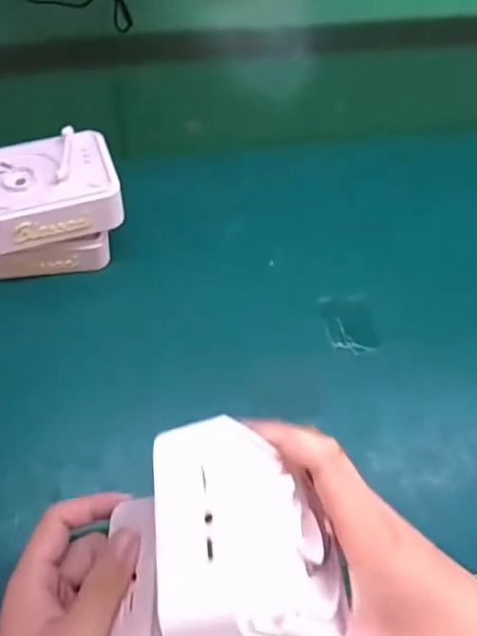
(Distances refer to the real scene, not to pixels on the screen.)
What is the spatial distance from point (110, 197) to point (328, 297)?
233mm

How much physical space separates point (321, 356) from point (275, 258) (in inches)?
4.38

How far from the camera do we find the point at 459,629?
0.324 metres

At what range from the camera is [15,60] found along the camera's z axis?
2.659ft

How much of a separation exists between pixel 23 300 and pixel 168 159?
0.732ft

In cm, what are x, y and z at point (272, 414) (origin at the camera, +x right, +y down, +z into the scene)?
(2.9, 8.6, 55.8)

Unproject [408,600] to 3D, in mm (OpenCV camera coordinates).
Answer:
(82, 138, 320)

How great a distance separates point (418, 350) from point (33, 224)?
367 millimetres

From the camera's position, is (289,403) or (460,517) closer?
(460,517)

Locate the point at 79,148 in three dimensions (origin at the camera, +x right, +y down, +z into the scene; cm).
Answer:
(-14.3, -15.3, 50.7)

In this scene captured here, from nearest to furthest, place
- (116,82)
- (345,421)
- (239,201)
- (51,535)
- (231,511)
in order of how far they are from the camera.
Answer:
1. (231,511)
2. (51,535)
3. (345,421)
4. (239,201)
5. (116,82)

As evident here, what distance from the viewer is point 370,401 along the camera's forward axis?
21.32 inches

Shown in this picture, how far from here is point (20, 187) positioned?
1.571ft

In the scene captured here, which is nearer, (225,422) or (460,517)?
(225,422)

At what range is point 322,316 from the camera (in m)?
0.579

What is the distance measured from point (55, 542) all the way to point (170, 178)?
1.278 feet

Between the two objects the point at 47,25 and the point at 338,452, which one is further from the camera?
the point at 47,25

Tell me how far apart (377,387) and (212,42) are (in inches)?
24.19

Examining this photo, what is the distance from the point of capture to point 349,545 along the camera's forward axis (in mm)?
327

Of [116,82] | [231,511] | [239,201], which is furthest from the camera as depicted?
[116,82]

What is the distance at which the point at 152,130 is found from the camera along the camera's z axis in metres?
0.671

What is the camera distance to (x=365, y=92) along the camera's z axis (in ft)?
2.466

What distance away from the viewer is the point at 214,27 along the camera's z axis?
0.872 m
